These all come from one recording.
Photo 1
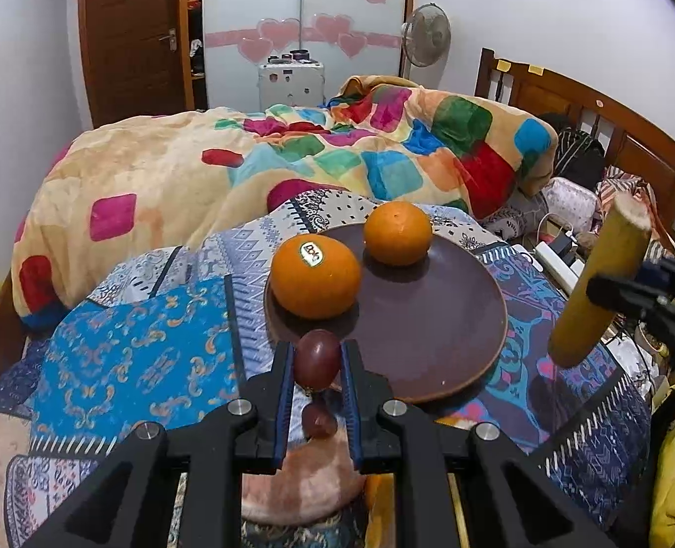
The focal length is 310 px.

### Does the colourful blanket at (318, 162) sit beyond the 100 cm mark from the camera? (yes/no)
No.

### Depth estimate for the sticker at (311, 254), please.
About 19.5 cm from the camera.

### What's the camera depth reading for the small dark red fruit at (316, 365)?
Around 10.8 cm.

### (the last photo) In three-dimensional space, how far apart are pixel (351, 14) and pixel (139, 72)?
About 162.3 cm, straight-line.

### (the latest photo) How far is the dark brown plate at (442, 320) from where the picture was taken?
23.1 cm.

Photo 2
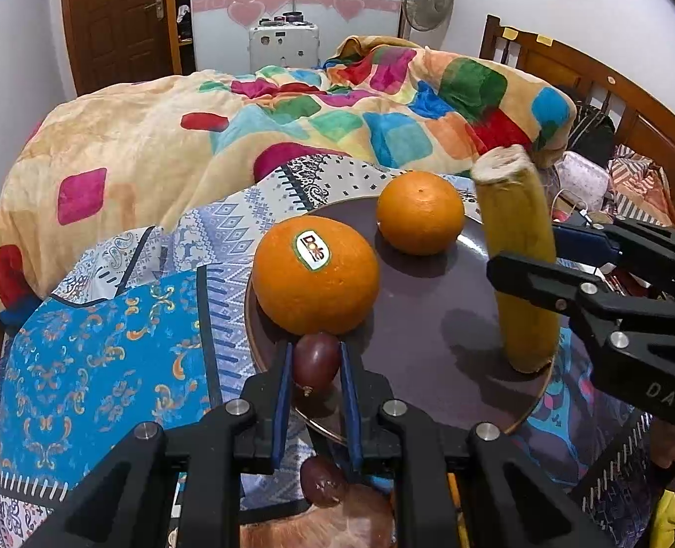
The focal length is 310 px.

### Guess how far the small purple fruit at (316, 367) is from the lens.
10.8 cm or so.

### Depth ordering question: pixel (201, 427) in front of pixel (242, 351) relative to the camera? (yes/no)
Yes.

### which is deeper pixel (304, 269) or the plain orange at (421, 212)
The plain orange at (421, 212) lies farther out.

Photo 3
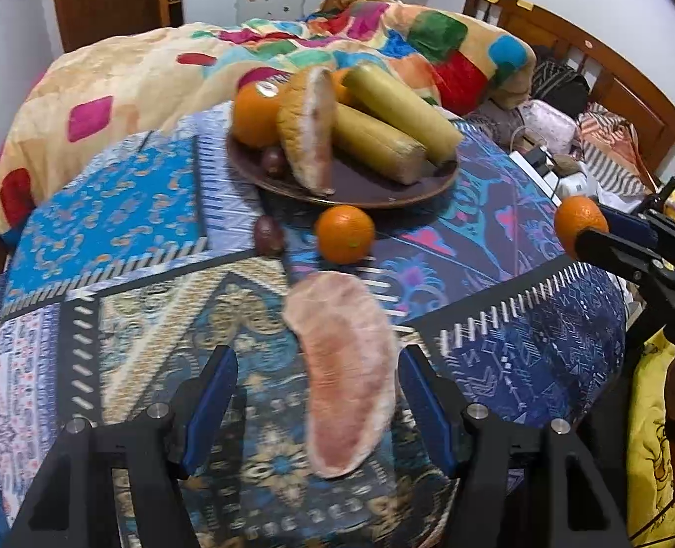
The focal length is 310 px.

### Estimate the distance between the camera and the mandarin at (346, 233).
Maybe 15.9 cm.

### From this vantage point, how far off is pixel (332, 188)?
About 20.3 cm from the camera.

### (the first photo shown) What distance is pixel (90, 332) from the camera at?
Around 20.0 cm.

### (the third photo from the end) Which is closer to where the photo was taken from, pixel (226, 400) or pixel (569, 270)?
The closer one is pixel (226, 400).

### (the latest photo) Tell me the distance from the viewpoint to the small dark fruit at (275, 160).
I'd estimate 19.6 cm.

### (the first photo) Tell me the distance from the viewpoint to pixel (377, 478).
Estimated at 12.6 cm.

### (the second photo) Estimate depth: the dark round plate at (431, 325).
I'd say 17.6 cm.

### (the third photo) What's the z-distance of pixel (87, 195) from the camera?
It's roughly 19.3 cm from the lens.

